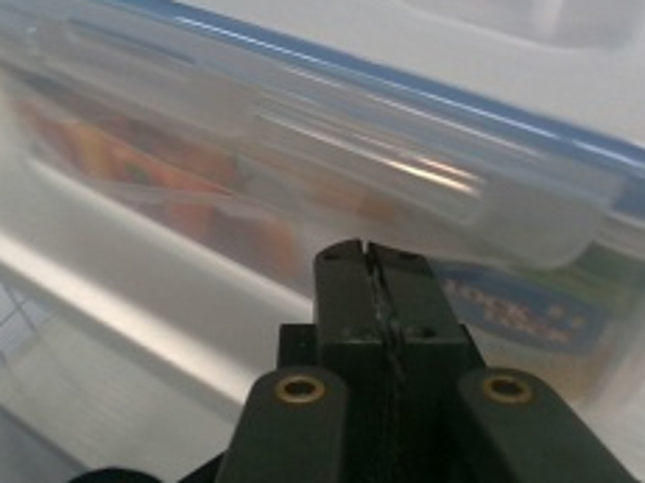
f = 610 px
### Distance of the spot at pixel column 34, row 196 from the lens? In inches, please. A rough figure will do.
The distance between the lens and the spot at pixel column 34, row 196 is 7 in.

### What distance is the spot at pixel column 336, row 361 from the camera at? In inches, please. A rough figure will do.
The camera is separated from the spot at pixel column 336, row 361 by 3 in.

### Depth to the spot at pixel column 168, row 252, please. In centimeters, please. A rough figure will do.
The camera sees the spot at pixel column 168, row 252 at a depth of 15 cm.

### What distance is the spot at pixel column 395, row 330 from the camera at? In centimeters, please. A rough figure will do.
The estimated depth of the spot at pixel column 395, row 330 from the camera is 8 cm.

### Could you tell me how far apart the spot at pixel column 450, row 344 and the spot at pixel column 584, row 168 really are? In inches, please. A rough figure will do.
In the real scene, the spot at pixel column 450, row 344 and the spot at pixel column 584, row 168 are separated by 1 in, point to point.

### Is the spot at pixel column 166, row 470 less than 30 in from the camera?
Yes.

